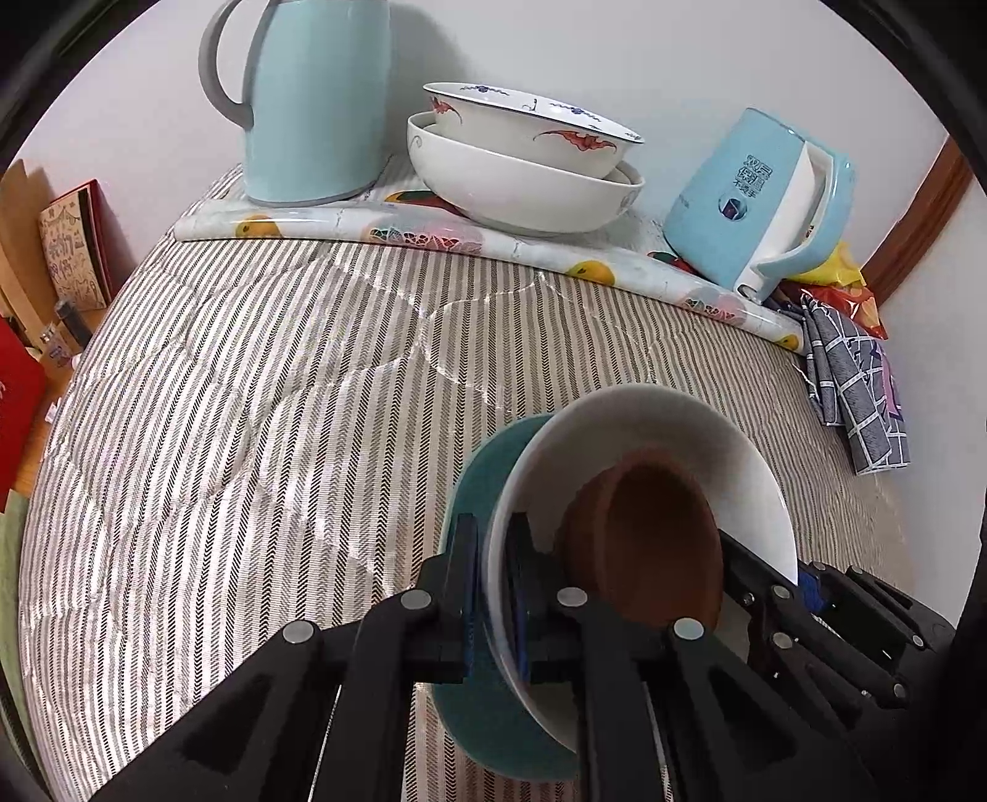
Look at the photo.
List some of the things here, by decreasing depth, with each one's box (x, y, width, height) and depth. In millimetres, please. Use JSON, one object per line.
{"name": "brown bowl", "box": [555, 448, 168, 181], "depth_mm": 123}
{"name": "teal plate", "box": [432, 415, 145, 367], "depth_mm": 92}

